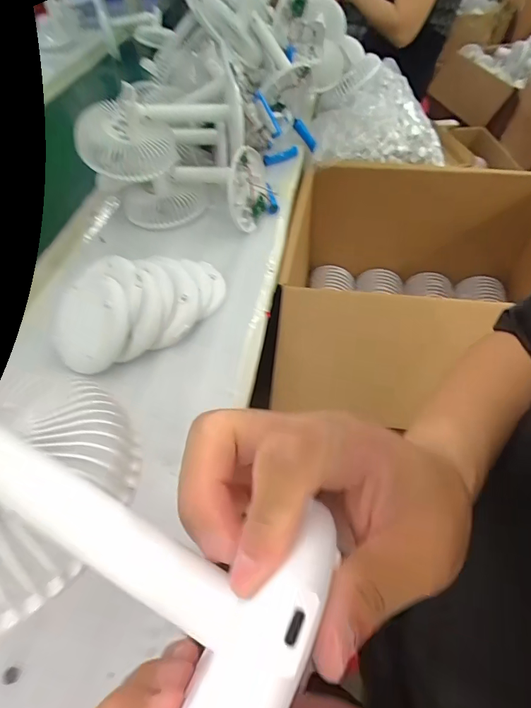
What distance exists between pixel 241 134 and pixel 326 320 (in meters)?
0.28

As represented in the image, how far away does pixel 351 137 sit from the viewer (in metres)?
0.77

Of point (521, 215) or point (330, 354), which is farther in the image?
point (521, 215)

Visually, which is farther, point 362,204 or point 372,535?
point 362,204

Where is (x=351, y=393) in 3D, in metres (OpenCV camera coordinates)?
(0.121, 0.056, 0.573)

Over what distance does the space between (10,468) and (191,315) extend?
0.34 meters

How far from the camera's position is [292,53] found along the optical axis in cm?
77.0

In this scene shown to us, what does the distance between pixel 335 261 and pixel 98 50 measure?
43.60 inches

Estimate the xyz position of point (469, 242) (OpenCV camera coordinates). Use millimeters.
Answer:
(424, -231, 848)

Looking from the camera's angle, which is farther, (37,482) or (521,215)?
(521,215)

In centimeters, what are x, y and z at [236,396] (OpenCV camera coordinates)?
(-3.1, 4.5, 43.4)

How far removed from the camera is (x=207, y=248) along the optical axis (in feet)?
2.08

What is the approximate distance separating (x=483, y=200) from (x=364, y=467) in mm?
802

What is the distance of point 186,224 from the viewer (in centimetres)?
61.7

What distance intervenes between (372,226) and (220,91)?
40.0 centimetres

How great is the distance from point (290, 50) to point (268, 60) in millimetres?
82

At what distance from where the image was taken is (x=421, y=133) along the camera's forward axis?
0.82m

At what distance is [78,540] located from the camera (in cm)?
13.3

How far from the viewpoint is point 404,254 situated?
2.934 ft

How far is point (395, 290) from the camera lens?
97.2 centimetres

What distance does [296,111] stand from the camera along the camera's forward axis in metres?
0.76

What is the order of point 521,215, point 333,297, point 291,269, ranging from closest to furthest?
1. point 333,297
2. point 521,215
3. point 291,269

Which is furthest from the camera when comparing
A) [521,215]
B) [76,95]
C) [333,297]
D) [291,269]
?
[76,95]
